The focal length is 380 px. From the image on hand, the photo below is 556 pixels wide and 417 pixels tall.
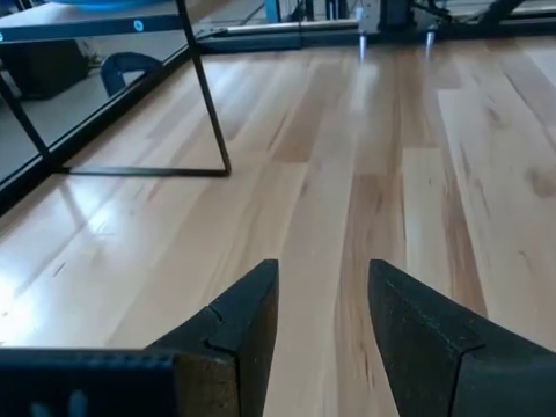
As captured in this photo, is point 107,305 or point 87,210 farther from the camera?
point 87,210

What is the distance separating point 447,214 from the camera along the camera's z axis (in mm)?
282

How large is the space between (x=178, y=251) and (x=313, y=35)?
518 mm

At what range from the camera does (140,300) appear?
0.846 ft

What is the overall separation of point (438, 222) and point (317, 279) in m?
0.104

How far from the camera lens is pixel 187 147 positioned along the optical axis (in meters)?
0.424

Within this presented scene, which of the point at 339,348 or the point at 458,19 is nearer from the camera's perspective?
the point at 339,348

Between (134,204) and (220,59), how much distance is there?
1.380 feet

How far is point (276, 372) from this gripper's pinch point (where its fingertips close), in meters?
0.119

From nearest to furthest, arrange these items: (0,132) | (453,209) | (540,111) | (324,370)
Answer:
(324,370)
(453,209)
(540,111)
(0,132)

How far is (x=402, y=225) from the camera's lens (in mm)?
280

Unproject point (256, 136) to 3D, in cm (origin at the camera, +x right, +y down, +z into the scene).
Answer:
(-2.4, -8.2, 42.6)

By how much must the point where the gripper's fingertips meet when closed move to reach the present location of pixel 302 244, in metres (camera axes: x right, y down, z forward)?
(0.004, 0.007, 0.170)

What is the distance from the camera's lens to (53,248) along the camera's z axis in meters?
0.315

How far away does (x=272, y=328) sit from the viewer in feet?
0.302

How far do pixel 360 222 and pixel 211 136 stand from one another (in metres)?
0.228

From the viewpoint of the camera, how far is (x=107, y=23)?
0.929 ft

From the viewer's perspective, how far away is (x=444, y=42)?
0.601 metres

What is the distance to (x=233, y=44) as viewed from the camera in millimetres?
693

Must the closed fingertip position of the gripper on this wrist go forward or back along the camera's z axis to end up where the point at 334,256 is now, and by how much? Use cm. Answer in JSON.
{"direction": "forward", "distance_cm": 15.6}

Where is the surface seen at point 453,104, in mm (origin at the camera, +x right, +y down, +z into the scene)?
(203, -120, 423)

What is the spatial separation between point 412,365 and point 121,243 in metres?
0.280

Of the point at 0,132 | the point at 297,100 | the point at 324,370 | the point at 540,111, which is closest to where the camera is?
the point at 324,370

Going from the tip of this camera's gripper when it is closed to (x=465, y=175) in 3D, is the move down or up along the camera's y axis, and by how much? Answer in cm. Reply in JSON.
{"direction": "up", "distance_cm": 4.9}

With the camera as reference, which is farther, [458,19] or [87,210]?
[458,19]

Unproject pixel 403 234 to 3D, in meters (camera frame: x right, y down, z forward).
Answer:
(0.093, 0.019, 0.273)

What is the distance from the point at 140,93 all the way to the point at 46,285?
36.7 centimetres
